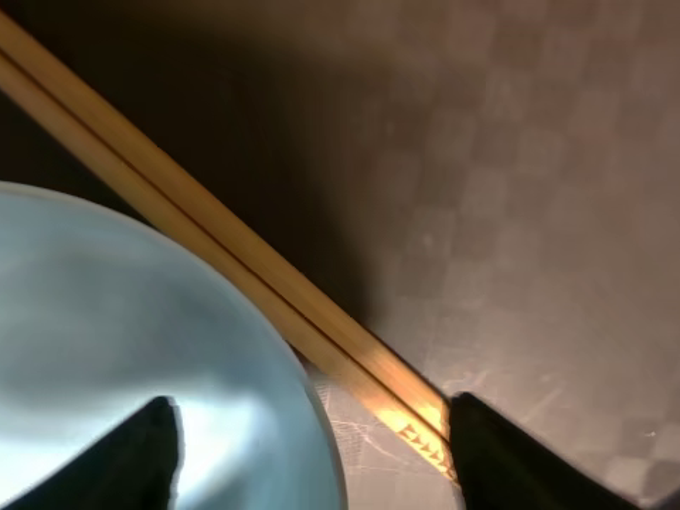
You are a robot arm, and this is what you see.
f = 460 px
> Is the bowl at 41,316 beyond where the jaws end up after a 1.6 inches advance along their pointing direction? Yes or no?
No.
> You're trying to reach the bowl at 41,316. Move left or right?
Left.
